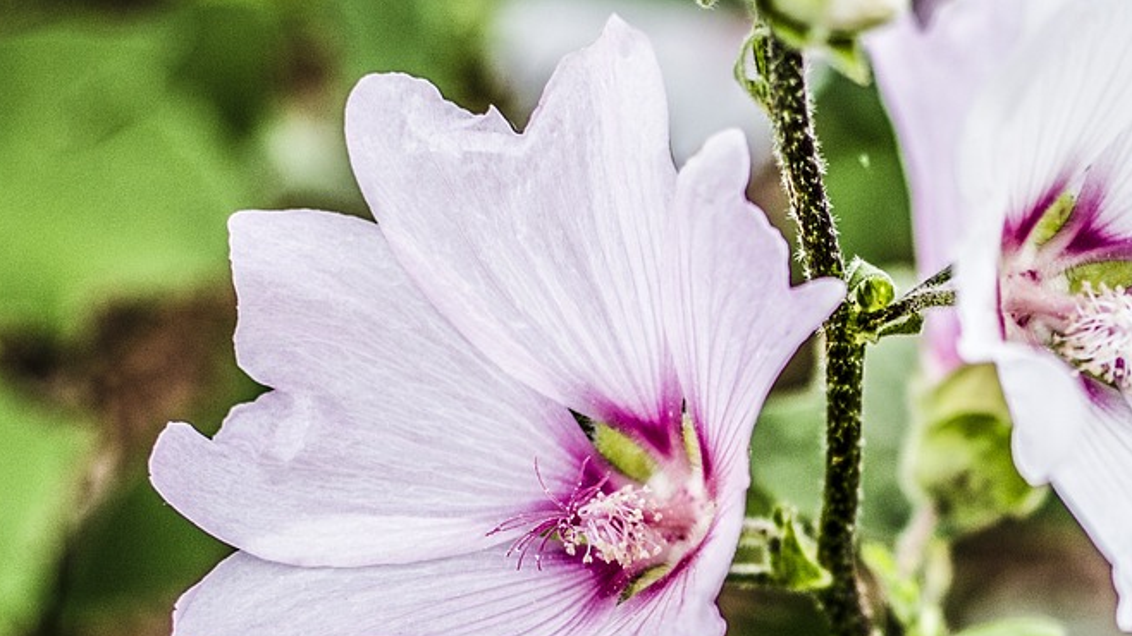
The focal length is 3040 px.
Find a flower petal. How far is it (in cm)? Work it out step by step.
Location: (387, 623)
Edges: (176, 623), (599, 614)
Size in pixels = √((599 − 176)² + (623 − 614)²) = 423 px
Real size ≈ 3.6 cm
Distance from the camera = focal length × real size / size in pixels = 3040 × 3.6 / 423 = 25.9 cm
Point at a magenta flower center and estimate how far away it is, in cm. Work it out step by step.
Location: (627, 506)
Edges: (544, 562), (702, 452)
Size in pixels = √((702 − 544)² + (562 − 452)²) = 193 px
Real size ≈ 1.8 cm
Distance from the camera = focal length × real size / size in pixels = 3040 × 1.8 / 193 = 28.4 cm
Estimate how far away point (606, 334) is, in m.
0.265
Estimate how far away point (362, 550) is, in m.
0.263
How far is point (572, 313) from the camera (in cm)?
26.3
